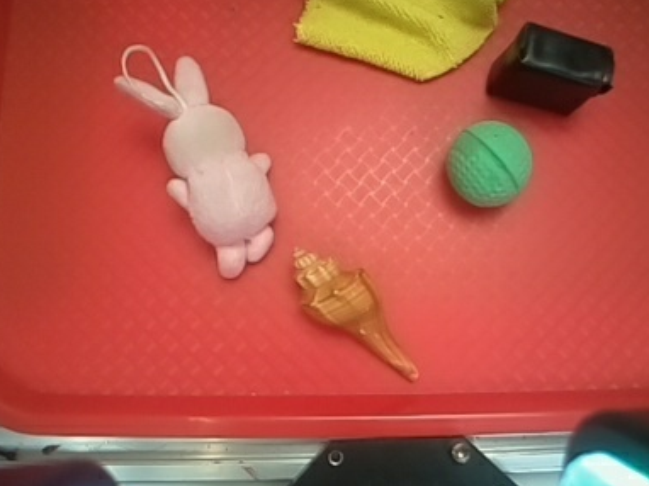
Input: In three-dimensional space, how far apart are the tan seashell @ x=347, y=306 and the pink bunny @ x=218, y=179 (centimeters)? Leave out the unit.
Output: 8.3
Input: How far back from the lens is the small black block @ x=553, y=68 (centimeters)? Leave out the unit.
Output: 26.1
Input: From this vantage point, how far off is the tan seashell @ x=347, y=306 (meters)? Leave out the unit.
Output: 0.264
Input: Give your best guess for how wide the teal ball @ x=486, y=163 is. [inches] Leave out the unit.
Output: 1.6
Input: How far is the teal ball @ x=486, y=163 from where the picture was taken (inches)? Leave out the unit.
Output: 10.2
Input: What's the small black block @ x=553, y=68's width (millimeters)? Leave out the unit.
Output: 55
